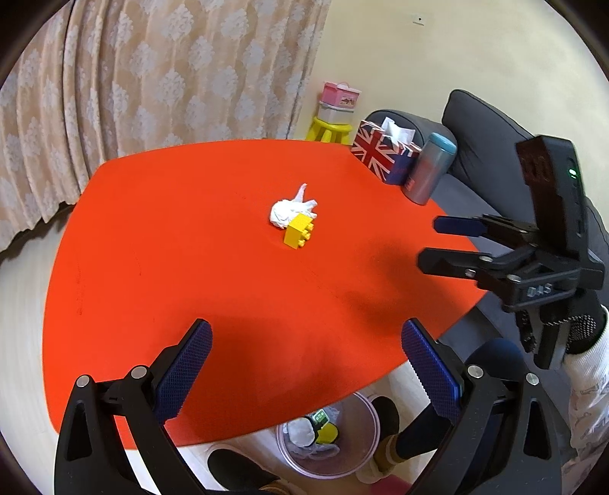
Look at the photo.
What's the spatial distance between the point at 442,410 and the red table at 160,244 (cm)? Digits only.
29.9
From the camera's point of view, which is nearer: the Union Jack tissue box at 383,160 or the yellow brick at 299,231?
yellow brick
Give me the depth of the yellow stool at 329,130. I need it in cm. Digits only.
142.9
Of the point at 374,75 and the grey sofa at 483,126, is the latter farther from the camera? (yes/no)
No.
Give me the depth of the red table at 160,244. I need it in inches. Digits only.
9.6
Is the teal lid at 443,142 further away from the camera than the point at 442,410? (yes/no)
Yes.
